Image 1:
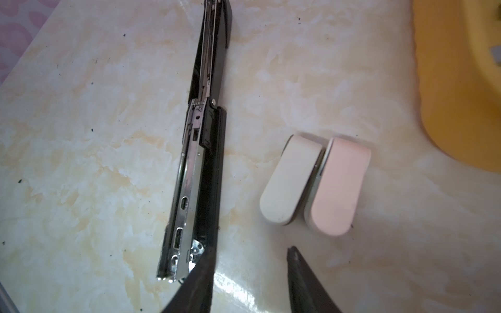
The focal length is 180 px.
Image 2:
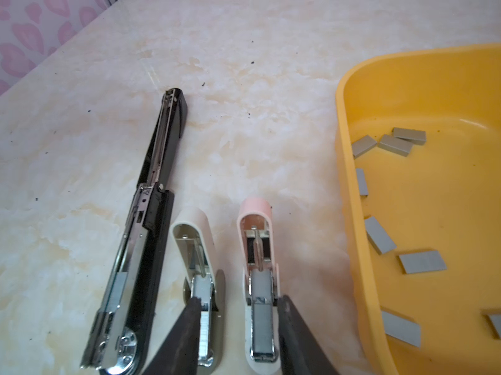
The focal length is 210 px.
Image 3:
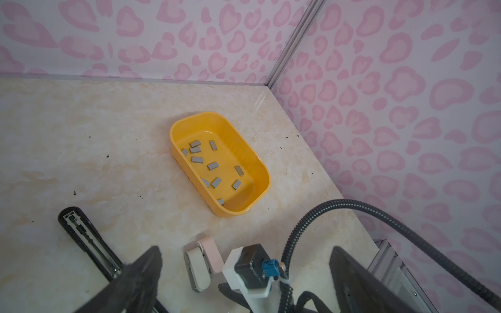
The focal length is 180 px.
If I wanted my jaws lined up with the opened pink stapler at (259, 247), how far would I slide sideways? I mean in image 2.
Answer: Right 1.7cm.
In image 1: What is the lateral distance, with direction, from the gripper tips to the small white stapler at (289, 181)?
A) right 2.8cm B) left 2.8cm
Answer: A)
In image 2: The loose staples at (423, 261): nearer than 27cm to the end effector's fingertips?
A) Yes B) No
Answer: A)
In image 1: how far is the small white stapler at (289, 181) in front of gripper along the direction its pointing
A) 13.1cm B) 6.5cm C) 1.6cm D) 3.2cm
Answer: D)
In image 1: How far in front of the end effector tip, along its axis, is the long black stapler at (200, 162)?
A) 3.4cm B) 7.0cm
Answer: B)
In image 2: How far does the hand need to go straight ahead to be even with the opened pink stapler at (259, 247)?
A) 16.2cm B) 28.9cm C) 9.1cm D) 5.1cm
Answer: D)
